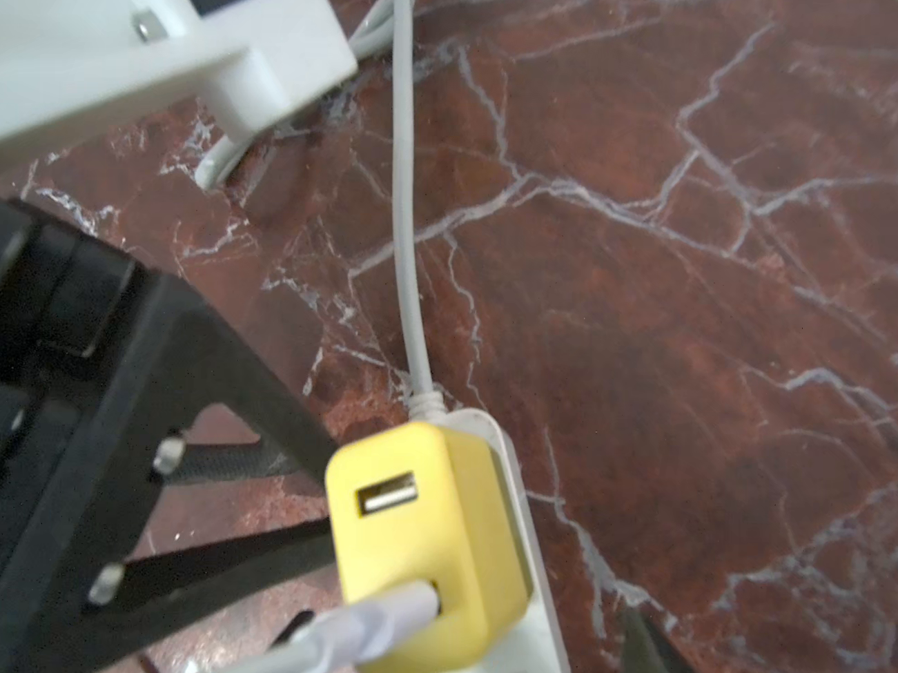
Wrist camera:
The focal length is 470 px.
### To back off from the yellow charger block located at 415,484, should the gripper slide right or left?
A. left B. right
B.

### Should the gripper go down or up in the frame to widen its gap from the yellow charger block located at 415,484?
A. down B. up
A.

